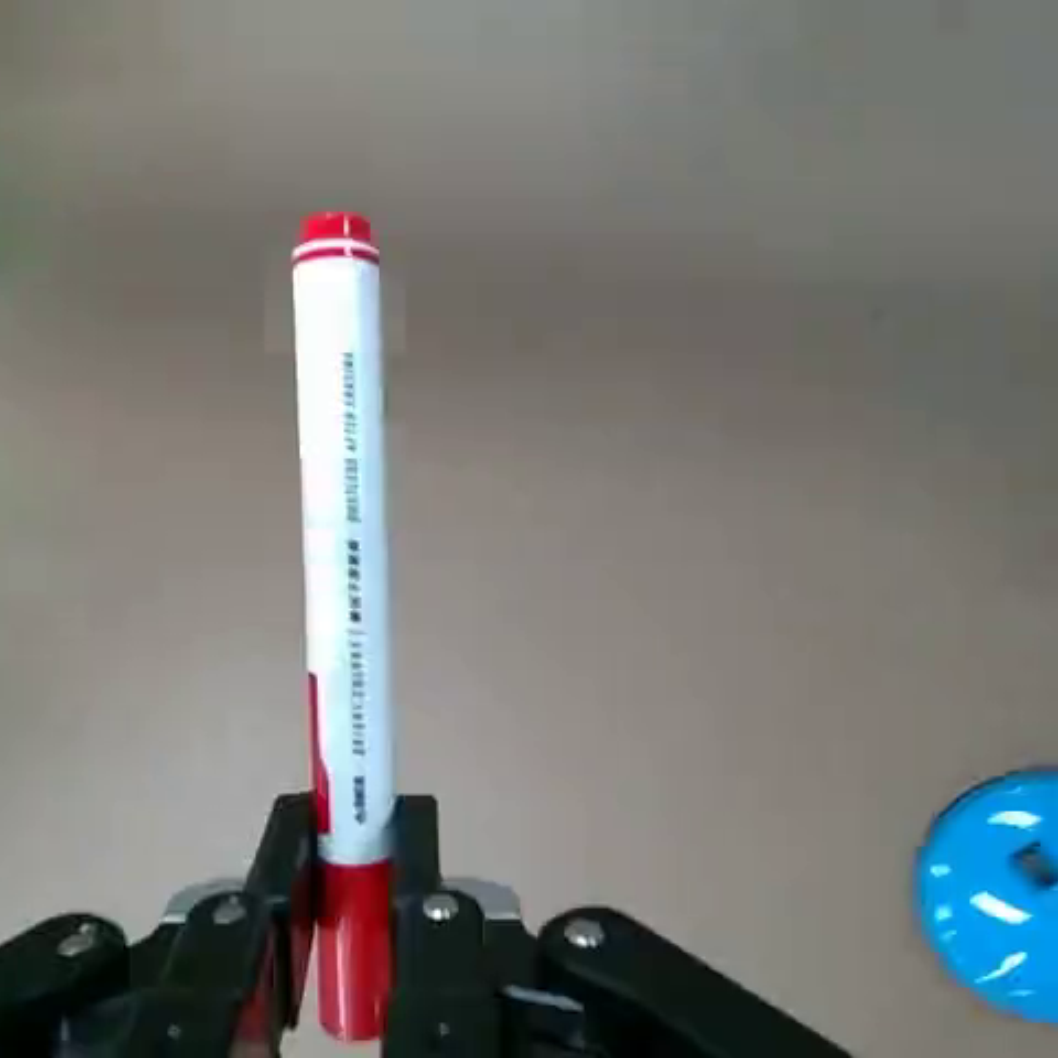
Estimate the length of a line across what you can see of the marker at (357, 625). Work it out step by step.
Actual span ≈ 1.4 cm
Opposite edges: (307, 627), (389, 624)
Apparent span = √((389 - 307)² + (627 - 624)²) = 82 px
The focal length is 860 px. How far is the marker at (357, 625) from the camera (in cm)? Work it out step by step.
Distance from the camera = focal length · actual span / apparent span = 860 · 1.4 / 82 = 14.7 cm
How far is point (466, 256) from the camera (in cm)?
52.4
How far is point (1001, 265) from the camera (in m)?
0.461
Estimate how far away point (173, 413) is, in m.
0.574
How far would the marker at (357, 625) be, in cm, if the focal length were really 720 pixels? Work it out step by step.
Distance from the camera = focal length · actual span / apparent span = 720 · 1.4 / 82 = 12.3 cm
